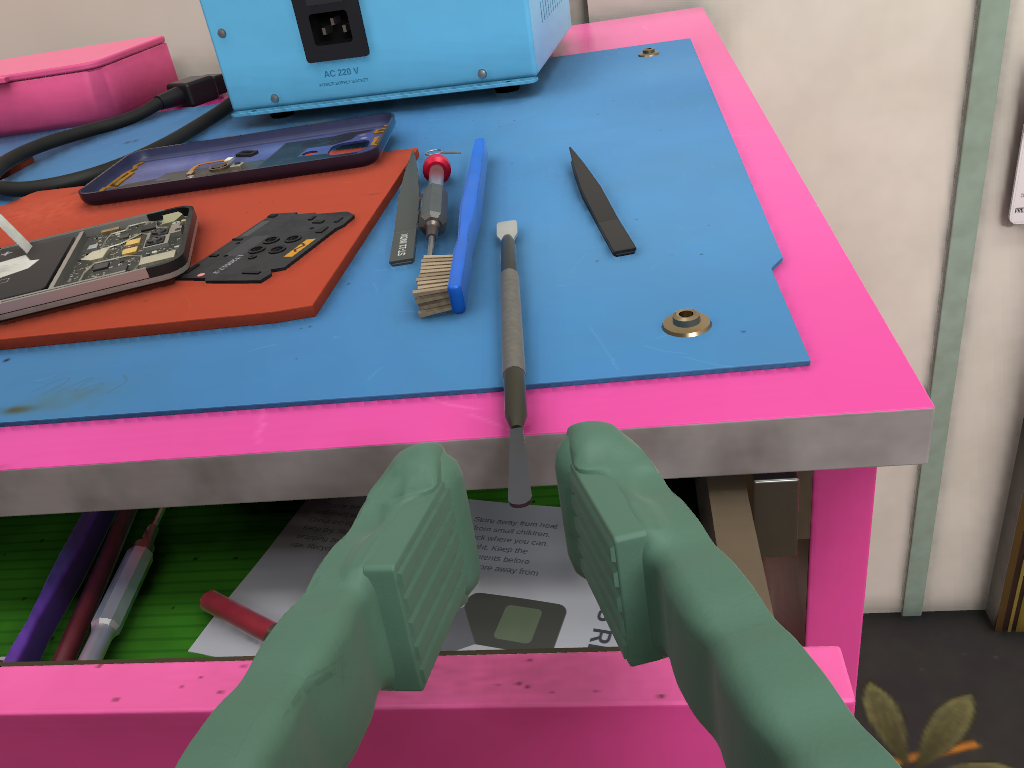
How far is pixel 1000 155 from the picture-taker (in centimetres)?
77.5

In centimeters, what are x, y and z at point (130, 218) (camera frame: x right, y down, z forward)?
(-17.5, -7.6, 38.9)

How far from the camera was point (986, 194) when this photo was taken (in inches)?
31.29

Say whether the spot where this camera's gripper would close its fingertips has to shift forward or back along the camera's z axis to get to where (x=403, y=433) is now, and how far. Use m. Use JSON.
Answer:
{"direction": "forward", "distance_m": 0.057}

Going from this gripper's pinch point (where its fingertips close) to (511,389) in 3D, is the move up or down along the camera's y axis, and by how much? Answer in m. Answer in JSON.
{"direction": "up", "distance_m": 0.024}

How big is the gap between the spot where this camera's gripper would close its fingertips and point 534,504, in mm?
137

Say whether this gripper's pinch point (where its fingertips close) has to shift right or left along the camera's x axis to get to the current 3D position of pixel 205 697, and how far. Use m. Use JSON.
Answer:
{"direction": "left", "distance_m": 0.071}

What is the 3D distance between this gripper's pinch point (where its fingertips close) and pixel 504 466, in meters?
0.055

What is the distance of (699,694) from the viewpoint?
4.70 inches

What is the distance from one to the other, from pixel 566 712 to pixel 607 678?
11 mm

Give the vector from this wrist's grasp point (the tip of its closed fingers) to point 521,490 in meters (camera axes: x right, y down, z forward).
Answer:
(0.001, -0.001, 0.019)

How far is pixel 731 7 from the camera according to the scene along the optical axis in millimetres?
731

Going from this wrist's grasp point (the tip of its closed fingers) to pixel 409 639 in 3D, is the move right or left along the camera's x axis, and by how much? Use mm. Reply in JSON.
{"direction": "left", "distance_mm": 18}

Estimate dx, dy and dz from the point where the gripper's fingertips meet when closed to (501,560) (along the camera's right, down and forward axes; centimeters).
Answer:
(-0.5, 3.5, 11.0)

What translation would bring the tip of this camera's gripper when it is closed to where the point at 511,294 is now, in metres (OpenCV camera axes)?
(-0.001, -0.054, 0.102)

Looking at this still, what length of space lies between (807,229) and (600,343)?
10.5 cm

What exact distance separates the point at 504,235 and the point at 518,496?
157mm

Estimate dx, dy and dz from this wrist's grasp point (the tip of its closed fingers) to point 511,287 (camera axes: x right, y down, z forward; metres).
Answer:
(-0.001, -0.057, 0.107)

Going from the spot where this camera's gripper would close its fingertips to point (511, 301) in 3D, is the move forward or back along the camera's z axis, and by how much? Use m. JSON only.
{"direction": "forward", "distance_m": 0.098}

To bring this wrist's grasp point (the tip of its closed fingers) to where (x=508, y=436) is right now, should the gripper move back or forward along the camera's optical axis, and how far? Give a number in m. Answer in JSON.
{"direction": "forward", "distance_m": 0.049}
